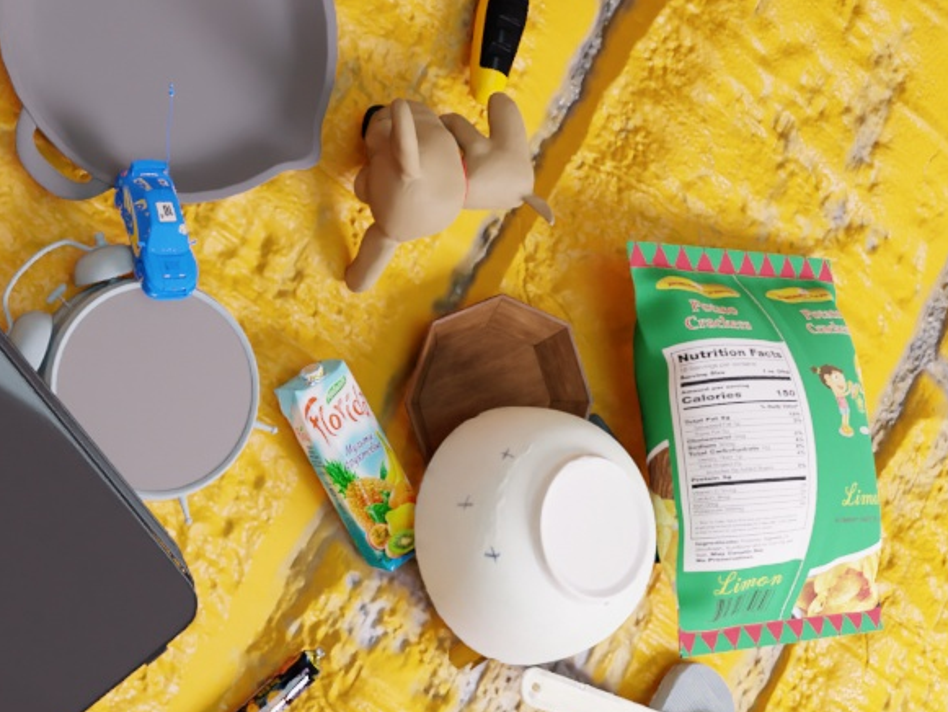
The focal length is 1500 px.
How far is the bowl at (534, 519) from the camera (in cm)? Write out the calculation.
Opposite edges: (534, 407), (534, 665)
True size ≈ 14.9 cm
Size in the image = 665 - 407 = 258 px
Depth = focal length * true size / size in the image = 1500 * 14.9 / 258 = 86.6 cm
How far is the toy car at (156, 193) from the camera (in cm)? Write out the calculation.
Opposite edges: (168, 84), (194, 290)
True size ≈ 10.7 cm
Size in the image = sqrt((194 - 168)^2 + (290 - 84)^2) = 208 px
Depth = focal length * true size / size in the image = 1500 * 10.7 / 208 = 77.2 cm
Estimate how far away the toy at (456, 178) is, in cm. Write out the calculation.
Opposite edges: (357, 197), (542, 198)
True size ≈ 10.6 cm
Size in the image = sqrt((542 - 357)^2 + (198 - 197)^2) = 185 px
Depth = focal length * true size / size in the image = 1500 * 10.6 / 185 = 85.9 cm
